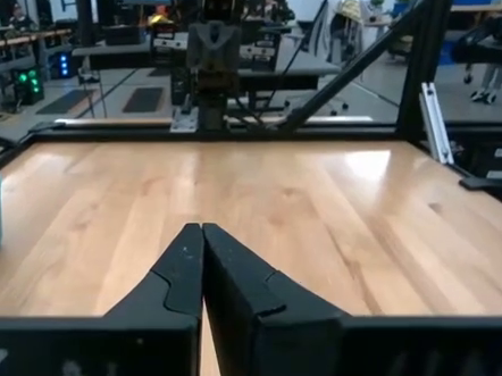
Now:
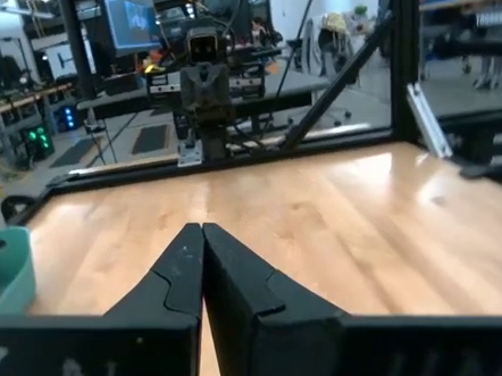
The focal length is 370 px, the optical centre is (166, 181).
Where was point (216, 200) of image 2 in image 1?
[205, 173]
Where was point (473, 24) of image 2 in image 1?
[498, 29]
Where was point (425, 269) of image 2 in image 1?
[414, 277]
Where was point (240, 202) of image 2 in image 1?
[230, 178]
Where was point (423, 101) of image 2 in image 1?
[435, 102]
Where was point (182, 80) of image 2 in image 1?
[190, 37]
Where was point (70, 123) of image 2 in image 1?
[64, 71]
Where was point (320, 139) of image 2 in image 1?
[322, 125]
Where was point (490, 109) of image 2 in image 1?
[495, 121]
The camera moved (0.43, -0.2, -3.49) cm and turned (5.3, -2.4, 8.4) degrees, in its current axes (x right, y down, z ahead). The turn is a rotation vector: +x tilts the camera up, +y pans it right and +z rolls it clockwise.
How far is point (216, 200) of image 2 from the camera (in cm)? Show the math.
In image 1: (205, 173)
Lens distortion: small
With the camera's turn undone = (205, 173) rotated by (-5.3, 2.4, -8.4) degrees = (222, 200)
Parallax in x = 222 - 216 = 6 px, too small to triangulate
Estimated depth: about 60.5 cm
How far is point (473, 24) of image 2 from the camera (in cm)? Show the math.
In image 1: (498, 29)
Lens distortion: small
With the camera's turn undone = (498, 29) rotated by (-5.3, 2.4, -8.4) degrees = (489, 16)
Parallax in x = 489 - 473 = 16 px
Pixels from centre = 489 - 166 = 323 px
Depth = (focal length * move right - pixels from centre * move ahead) / parallax = (370 * 0.43 - 323 * (-3.49)) / 16 = (159.1 - (-1127.27)) / 16 = 1286.37 / 16 = 80.4 cm
